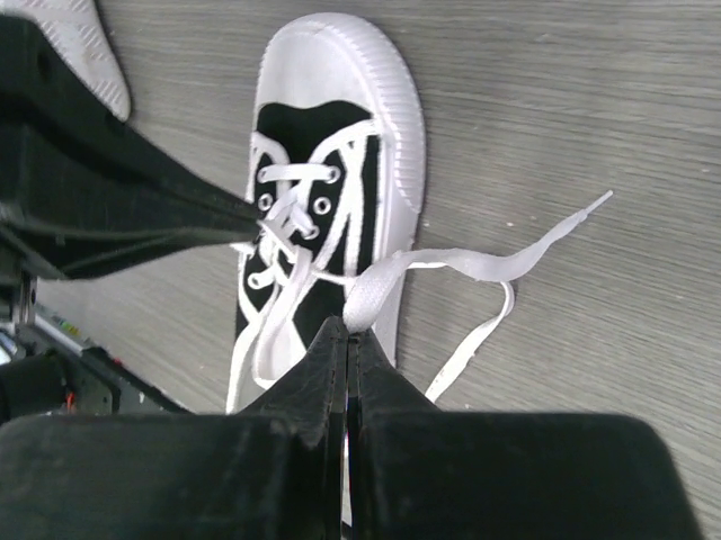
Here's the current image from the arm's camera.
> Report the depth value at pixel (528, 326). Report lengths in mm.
around 244mm
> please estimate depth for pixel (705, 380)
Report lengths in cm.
around 20.6cm
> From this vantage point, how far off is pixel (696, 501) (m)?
around 0.215m
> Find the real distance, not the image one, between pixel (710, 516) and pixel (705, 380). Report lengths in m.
around 0.063m
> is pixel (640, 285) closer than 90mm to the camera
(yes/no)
no
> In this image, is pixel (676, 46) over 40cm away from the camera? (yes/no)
no
